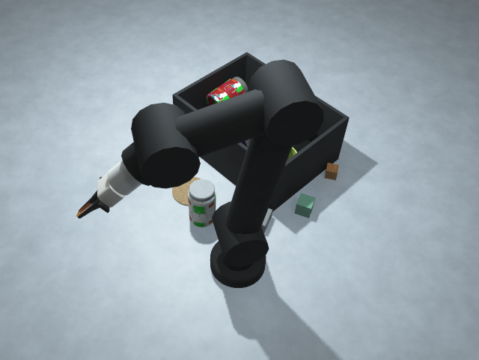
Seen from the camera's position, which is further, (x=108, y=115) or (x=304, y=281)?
(x=108, y=115)

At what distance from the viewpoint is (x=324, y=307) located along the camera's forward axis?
50.39 inches

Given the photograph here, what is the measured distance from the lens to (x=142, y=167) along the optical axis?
914mm

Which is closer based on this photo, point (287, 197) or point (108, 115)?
point (287, 197)

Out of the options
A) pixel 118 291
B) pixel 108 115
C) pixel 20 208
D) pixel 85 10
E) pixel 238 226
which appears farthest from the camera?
pixel 85 10

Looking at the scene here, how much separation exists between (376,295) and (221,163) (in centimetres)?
54.6

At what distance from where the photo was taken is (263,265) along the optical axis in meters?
1.31

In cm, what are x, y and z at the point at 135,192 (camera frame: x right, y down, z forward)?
(-29.0, 3.5, 148.6)

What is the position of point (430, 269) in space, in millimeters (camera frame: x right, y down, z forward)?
(490, 229, 1360)

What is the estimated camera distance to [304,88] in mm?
918

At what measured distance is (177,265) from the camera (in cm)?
133.9

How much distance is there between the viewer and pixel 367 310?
1.28 meters

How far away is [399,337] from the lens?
1.24 meters

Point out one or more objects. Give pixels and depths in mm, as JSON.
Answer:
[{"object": "cube", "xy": [331, 171], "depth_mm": 1522}]

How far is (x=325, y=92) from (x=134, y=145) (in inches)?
39.30

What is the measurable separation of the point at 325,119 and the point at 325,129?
0.04 m

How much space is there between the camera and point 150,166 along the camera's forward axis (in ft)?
3.01

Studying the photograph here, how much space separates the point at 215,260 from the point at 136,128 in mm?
475
